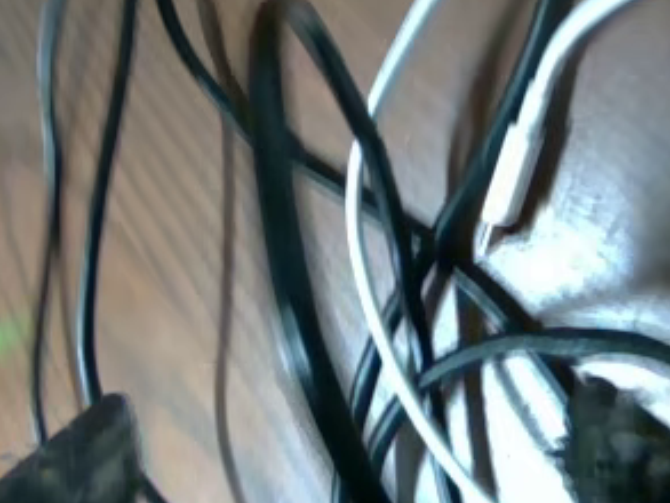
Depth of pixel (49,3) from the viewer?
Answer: Roughly 0.242 meters
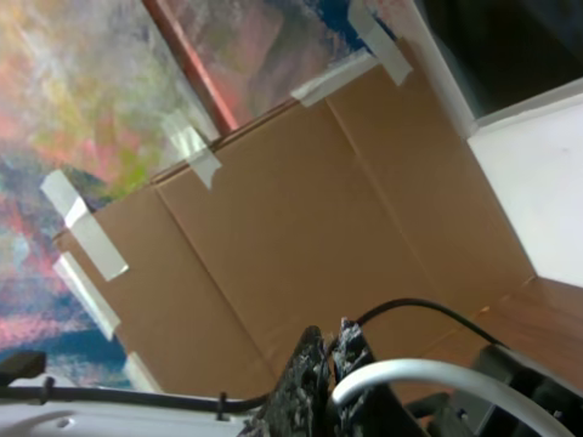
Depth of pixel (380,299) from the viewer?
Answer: Roughly 0.820 meters
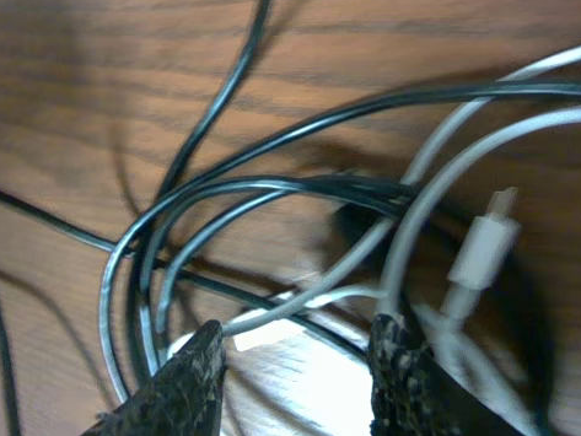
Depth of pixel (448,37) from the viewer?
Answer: Roughly 0.113 meters
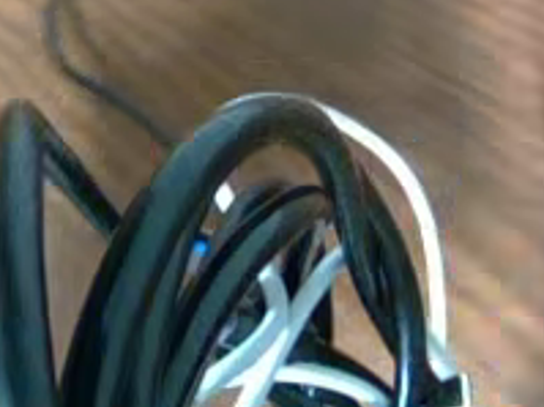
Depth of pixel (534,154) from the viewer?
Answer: Roughly 0.255 meters
